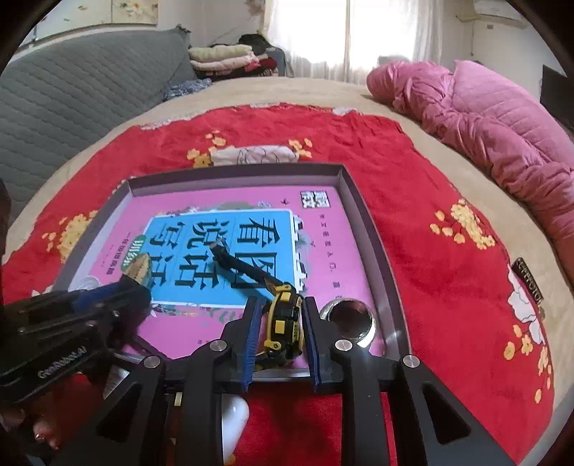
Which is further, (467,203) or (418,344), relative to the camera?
(467,203)

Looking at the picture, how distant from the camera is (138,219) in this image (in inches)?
9.20

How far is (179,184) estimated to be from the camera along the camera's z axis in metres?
0.264

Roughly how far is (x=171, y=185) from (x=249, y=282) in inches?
7.41

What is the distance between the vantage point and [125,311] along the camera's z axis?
12.1cm

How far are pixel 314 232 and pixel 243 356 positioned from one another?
0.158 meters

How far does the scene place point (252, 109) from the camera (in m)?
0.512

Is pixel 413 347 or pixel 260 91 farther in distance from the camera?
pixel 260 91

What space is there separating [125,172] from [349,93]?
104.1cm

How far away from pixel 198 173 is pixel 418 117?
764 millimetres

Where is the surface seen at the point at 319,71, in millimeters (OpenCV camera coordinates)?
(436, -2057, 1980)

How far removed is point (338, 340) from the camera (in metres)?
0.079

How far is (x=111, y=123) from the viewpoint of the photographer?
641 millimetres

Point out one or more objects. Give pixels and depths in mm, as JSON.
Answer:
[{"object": "shiny round metal lid", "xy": [350, 317], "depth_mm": 118}]

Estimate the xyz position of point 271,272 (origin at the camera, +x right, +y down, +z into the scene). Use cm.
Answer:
(-0.9, 2.2, 18.1)

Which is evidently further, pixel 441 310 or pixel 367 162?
pixel 367 162

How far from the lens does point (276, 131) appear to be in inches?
16.23

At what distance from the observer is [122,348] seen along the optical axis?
12.8 cm
